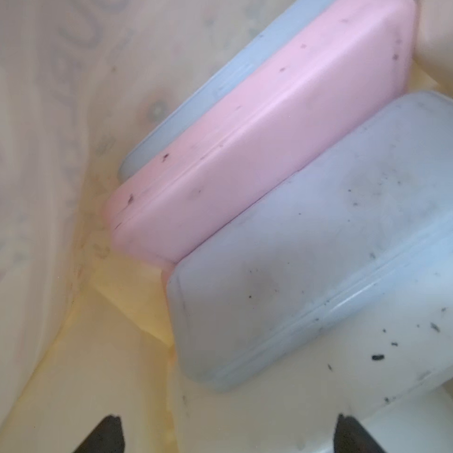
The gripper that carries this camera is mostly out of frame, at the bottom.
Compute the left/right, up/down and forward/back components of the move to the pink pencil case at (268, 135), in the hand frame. right 21 millimetres, up 63 millimetres, forward 128 millimetres
